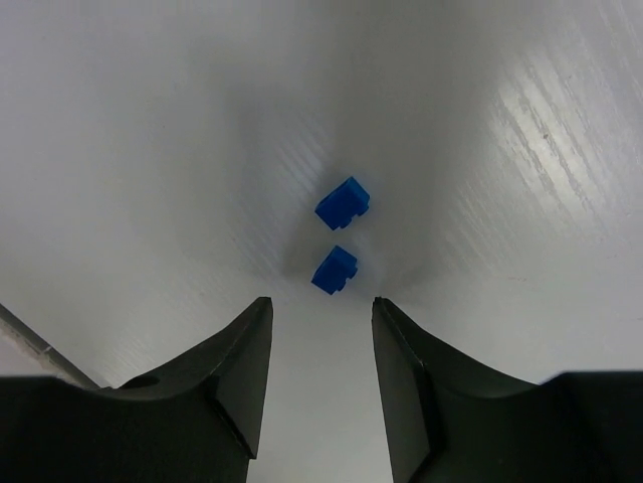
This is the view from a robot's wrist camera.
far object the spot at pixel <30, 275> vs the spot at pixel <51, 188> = The spot at pixel <30, 275>
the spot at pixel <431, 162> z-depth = 0.121 m
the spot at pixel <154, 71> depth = 0.127 m
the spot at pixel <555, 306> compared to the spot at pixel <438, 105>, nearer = The spot at pixel <438, 105>
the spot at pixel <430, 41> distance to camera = 0.104 m
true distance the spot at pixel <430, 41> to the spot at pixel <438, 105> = 0.017 m
